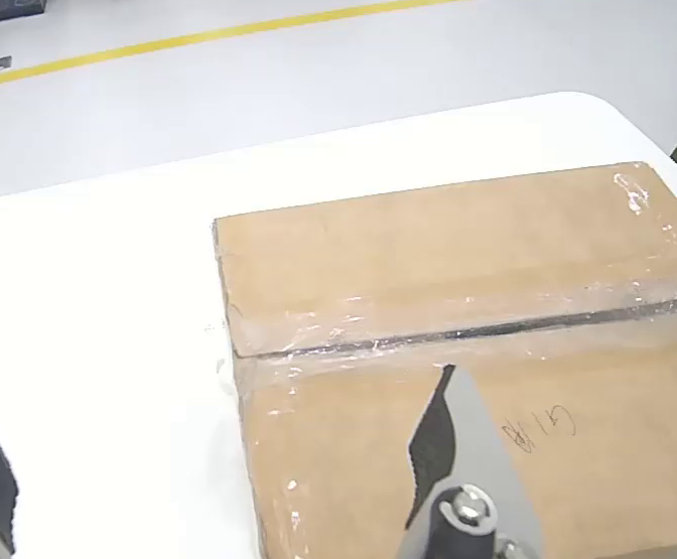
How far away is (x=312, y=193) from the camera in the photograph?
23.93 inches

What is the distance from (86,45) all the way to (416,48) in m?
1.413

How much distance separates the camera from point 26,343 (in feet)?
1.392

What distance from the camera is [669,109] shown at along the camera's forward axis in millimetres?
2054

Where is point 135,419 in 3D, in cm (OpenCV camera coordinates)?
(-17.5, 12.2, 39.0)

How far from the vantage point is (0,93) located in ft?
5.875

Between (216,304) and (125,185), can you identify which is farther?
(125,185)

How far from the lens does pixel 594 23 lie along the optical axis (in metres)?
2.451

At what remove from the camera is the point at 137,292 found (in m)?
0.484

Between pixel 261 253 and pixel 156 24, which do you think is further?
pixel 156 24

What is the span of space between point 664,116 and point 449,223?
80.74 inches

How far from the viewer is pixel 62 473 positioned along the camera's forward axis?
0.348 meters

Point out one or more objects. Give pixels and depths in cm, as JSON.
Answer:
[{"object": "box", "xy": [511, 355], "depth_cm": 27.4}]

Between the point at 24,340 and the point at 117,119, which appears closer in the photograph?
the point at 24,340

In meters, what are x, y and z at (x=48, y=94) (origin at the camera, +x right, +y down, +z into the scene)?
(-1.142, -0.772, 1.806)

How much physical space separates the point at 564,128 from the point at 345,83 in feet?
4.582

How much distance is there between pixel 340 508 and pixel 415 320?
110 millimetres

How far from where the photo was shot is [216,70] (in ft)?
6.534
